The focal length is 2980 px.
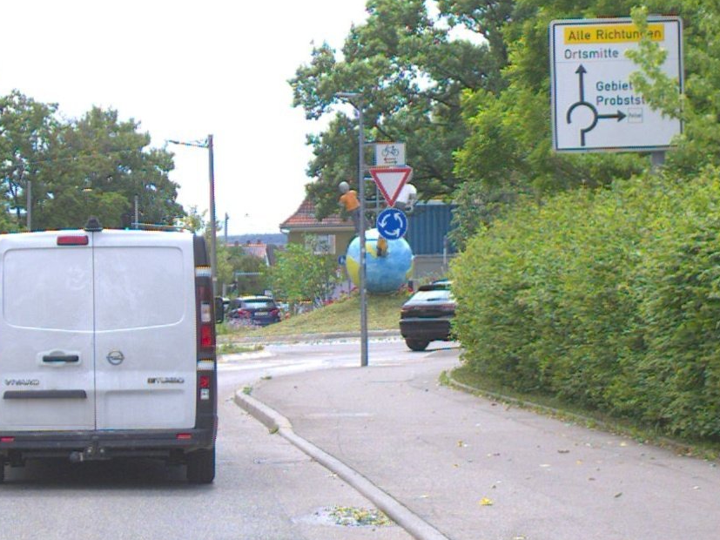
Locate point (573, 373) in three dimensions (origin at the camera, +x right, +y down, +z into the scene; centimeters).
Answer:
(250, 121, 3526)

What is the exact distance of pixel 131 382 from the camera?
21.6 metres

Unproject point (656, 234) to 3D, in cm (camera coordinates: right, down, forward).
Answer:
(273, -32, 2782)

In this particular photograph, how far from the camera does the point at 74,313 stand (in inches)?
850

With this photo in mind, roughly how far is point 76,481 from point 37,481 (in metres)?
0.32

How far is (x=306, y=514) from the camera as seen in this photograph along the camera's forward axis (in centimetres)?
1912

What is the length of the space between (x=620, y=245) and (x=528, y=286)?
7.88 meters

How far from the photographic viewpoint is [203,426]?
2134cm

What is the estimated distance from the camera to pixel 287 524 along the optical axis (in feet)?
60.3

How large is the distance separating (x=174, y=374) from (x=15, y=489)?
4.76 feet

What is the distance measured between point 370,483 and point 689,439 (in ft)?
13.9

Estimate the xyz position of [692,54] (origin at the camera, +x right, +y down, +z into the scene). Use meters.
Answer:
(3.79, -2.44, 34.37)

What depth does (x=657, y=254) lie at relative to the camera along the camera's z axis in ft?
90.3

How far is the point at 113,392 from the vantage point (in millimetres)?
21547

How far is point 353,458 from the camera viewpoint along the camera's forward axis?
24730mm

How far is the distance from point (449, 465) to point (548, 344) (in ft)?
42.0

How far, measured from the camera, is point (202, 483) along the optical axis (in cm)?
2163

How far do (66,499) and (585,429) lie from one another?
7855mm
